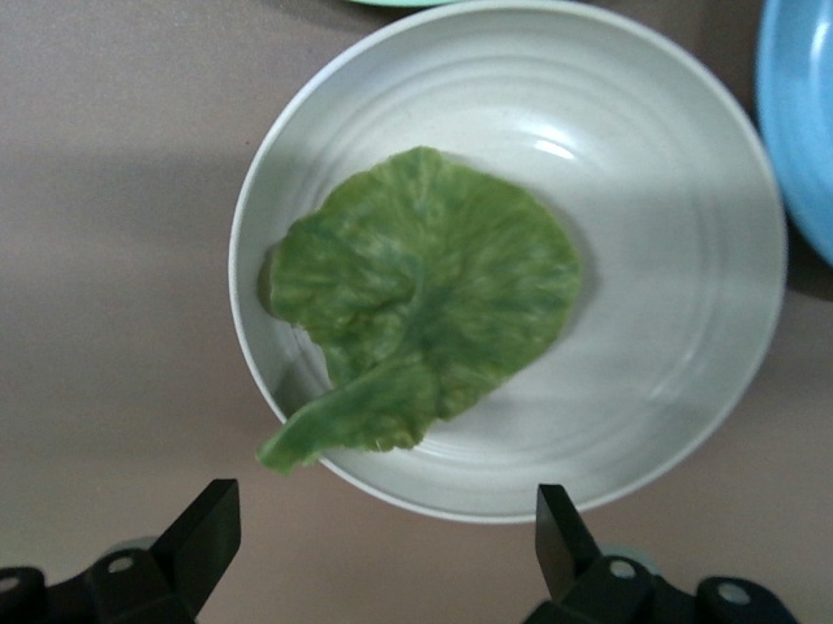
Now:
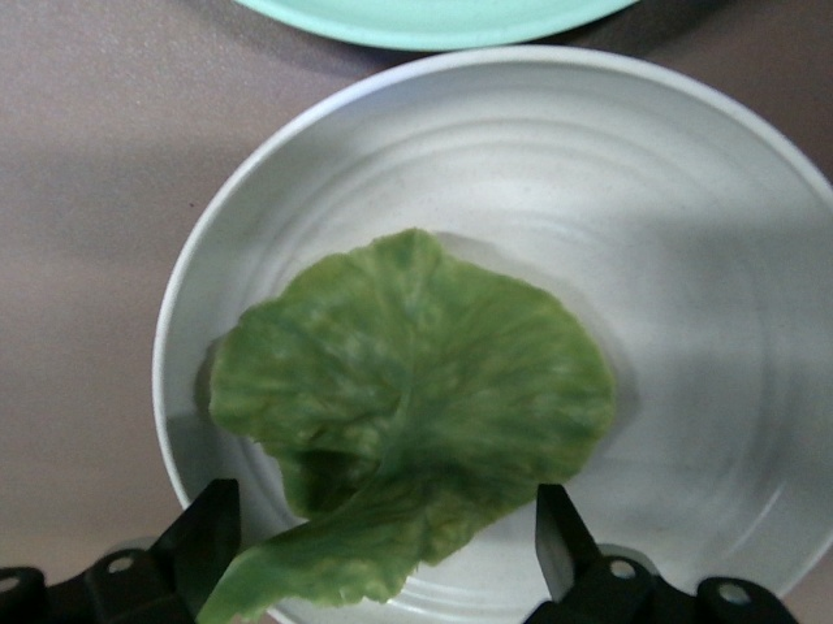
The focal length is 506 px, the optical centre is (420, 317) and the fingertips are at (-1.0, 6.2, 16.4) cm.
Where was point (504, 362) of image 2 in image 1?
[495, 252]
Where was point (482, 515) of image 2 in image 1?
[484, 382]
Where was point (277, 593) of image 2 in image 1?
[328, 441]
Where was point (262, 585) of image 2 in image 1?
[316, 433]
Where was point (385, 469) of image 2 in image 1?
[406, 343]
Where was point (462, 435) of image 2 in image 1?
[464, 313]
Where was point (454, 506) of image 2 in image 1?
[462, 375]
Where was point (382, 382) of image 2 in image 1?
[400, 274]
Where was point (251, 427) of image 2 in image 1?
[301, 315]
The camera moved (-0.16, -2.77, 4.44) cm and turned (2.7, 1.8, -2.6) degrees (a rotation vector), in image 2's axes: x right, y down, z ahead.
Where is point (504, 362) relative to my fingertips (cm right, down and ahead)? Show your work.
Same point in image 1: (495, 252)
Lens distortion: small
Corrected for the turn = (495, 252) rotated by (-2.7, -1.8, 2.6) degrees = (481, 279)
Parallax in y = 279 − 362 = -83 px
Pixels from centre = 279 − 317 = -38 px
Depth = (focal length × move down − pixels from centre × move ahead) / parallax = (506 × (-2.77) − (-38) × 4.44) / (-83) = (-1401.62 − (-168.72)) / (-83) = -1232.9 / (-83) = 14.9 cm
Right of the camera = (x − centre x) × depth / focal length = (504 − 420) × 14.9 / 506 = 2.5 cm
Down from the camera = (y − centre y) × depth / focal length = (362 − 317) × 14.9 / 506 = 1.3 cm
From the fingertips = (right, down, depth) − fingertips = (2.5, 1.3, 14.9) − (-1.0, 6.2, 16.4) = (3.5, -4.9, -1.5) cm
Would the fingertips close on that exact spot? no
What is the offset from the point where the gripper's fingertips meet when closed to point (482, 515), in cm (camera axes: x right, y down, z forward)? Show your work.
Same point in image 1: (484, 382)
Lens distortion: small
Corrected for the turn = (484, 382) rotated by (-2.7, -1.8, 2.6) degrees = (465, 409)
Parallax in y = 409 − 515 = -106 px
Pixels from centre = 409 − 317 = 92 px
Depth = (focal length × move down − pixels from centre × move ahead) / parallax = (506 × (-2.77) − 92 × 4.44) / (-106) = (-1401.62 − 408.48) / (-106) = -1810.1 / (-106) = 17.1 cm
Right of the camera = (x − centre x) × depth / focal length = (482 − 420) × 17.1 / 506 = 2.1 cm
Down from the camera = (y − centre y) × depth / focal length = (515 − 317) × 17.1 / 506 = 6.7 cm
From the fingertips = (right, down, depth) − fingertips = (2.1, 6.7, 17.1) − (-1.0, 6.2, 16.4) = (3.1, 0.5, 0.7) cm
Would the fingertips close on that exact spot? maybe
